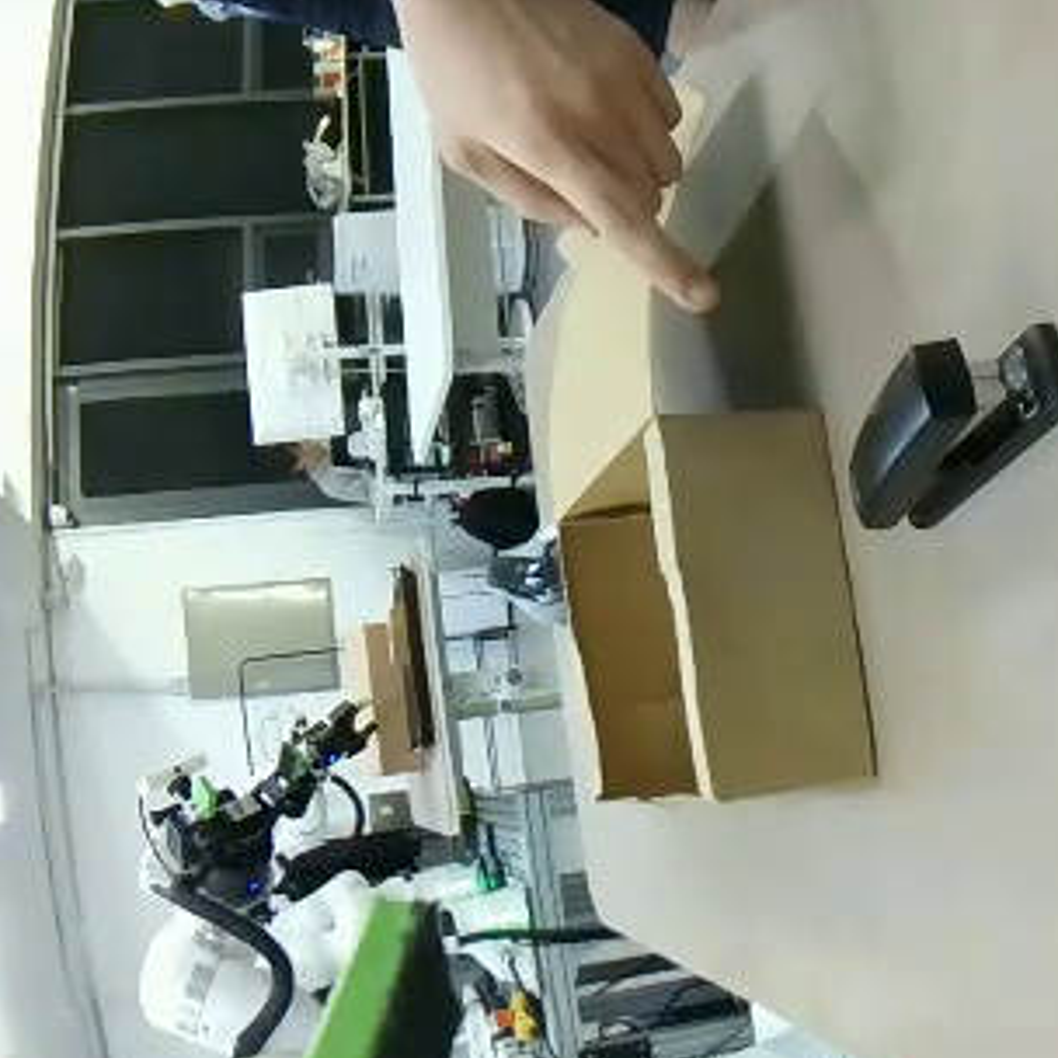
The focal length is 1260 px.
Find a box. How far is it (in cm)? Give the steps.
Location: (708, 586)
Endpoints: (682, 416), (738, 795)
Size in pixels = √((738 - 682)² + (795 - 416)²) = 383 px
Actual size ≈ 17.6 cm
Distance = focal length · actual size / size in pixels = 1260 · 17.6 / 383 = 57.9 cm
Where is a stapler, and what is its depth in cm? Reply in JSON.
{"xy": [948, 422], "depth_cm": 40.7}
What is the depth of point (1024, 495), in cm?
44.6
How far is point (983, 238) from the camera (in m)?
0.45
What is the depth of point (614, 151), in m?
0.46
